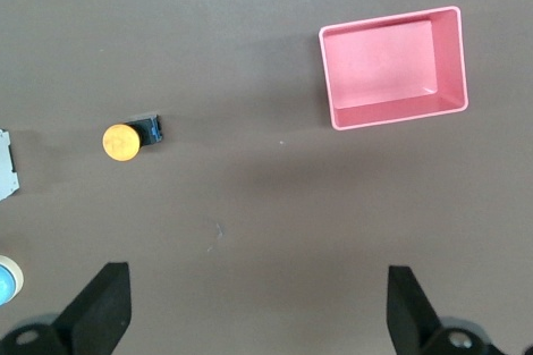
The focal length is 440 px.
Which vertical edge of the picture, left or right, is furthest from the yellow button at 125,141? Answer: right
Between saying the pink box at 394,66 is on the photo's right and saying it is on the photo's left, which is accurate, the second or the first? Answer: the first
